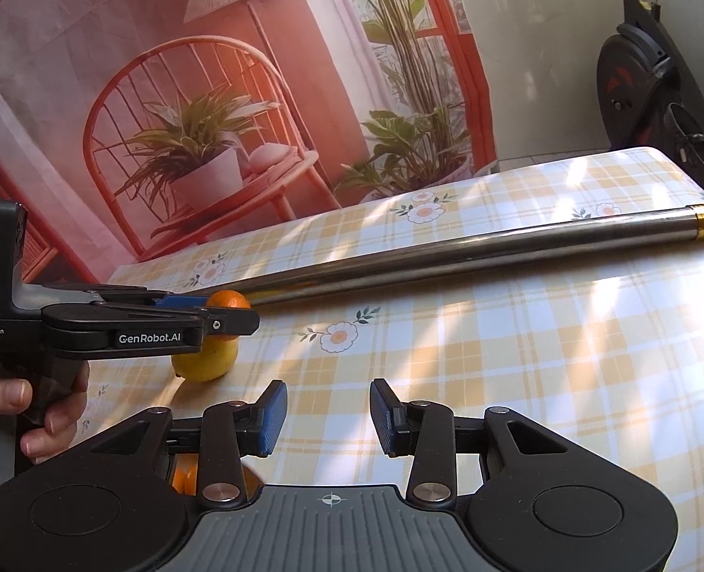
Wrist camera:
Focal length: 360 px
sensor-to-spot at 347,21 distance	22.4 inches
sensor-to-spot at 270,481 distance	8.1 inches
sensor-to-spot at 110,339 distance	5.3 inches
sensor-to-spot at 606,387 distance	6.7 inches
sensor-to-spot at 581,140 distance	42.7 inches
sensor-to-spot at 459,259 distance	10.4 inches
